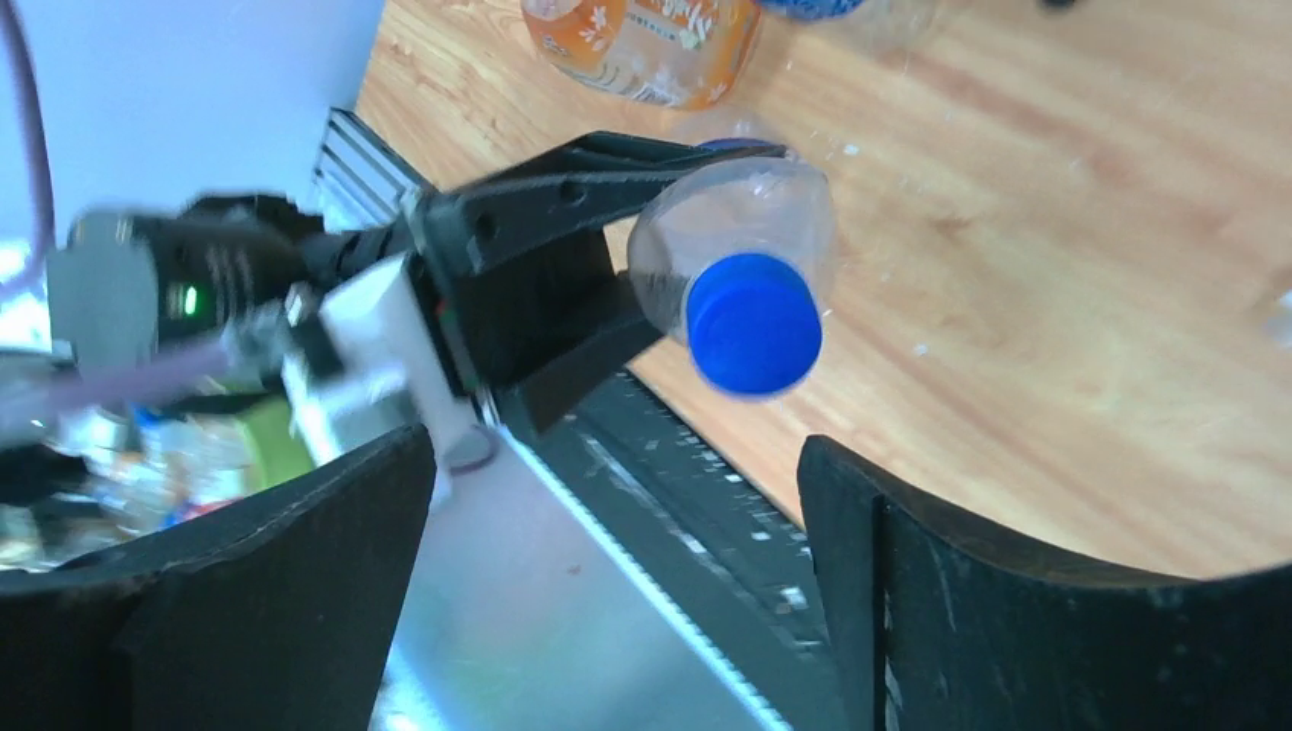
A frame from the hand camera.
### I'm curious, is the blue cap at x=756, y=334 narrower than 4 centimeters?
yep

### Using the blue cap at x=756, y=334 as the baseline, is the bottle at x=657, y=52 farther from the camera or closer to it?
farther

